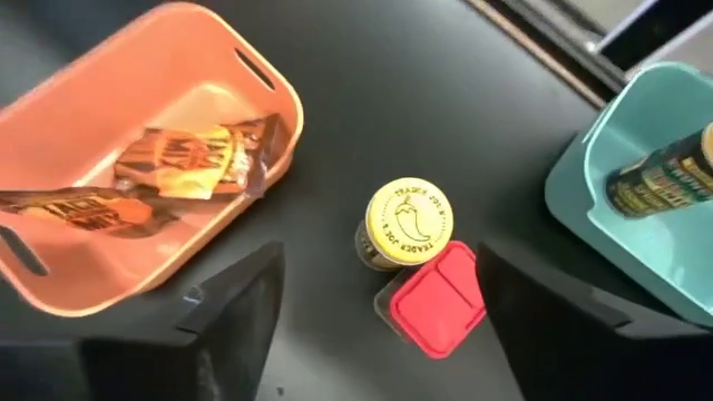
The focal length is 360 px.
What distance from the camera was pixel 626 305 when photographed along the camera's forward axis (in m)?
0.068

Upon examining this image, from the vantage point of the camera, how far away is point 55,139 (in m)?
0.265

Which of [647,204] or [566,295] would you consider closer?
[566,295]

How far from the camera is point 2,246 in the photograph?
8.67 inches

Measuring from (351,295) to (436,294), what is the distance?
9.4cm

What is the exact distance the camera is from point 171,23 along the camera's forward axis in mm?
269

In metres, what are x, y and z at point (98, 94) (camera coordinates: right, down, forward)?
(-0.193, -0.077, 0.266)

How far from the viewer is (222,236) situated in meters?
0.302

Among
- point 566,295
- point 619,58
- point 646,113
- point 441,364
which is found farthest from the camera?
point 619,58

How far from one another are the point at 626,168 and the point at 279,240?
12.10 inches

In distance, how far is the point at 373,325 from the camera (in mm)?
293

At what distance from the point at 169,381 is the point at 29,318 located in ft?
1.074

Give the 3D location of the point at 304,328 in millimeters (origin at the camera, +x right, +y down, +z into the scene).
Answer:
(-42, 104, 288)

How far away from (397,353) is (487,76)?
0.275 metres

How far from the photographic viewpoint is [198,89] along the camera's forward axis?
12.80 inches

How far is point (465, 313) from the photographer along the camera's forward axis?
0.221 m

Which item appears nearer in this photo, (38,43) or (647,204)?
(647,204)
